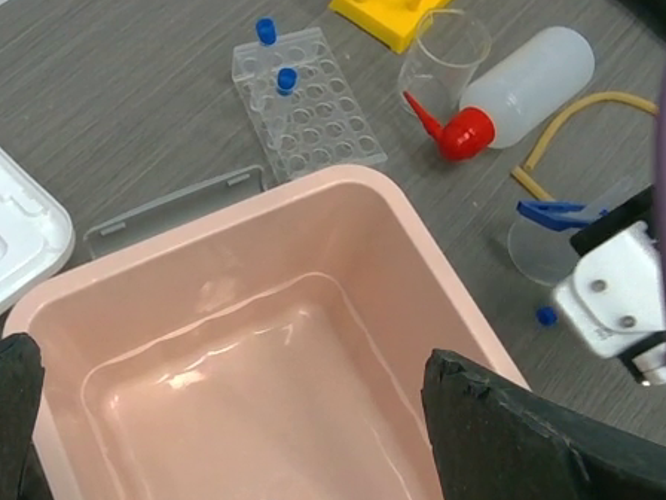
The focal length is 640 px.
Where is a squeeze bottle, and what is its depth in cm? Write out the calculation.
Location: (543, 73)
Edges: (495, 66), (527, 133)
Size in pixels = √((527 - 495)² + (133 - 66)²) = 74 px
True size ≈ 5.8 cm
Depth = focal length · true size / size in pixels = 640 · 5.8 / 74 = 50.2 cm
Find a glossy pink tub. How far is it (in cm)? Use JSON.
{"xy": [241, 337], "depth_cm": 44.6}
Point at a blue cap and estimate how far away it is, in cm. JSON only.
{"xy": [268, 33], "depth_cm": 44.6}
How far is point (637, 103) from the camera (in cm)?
55.3
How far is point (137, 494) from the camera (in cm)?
40.1
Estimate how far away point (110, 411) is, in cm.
42.1
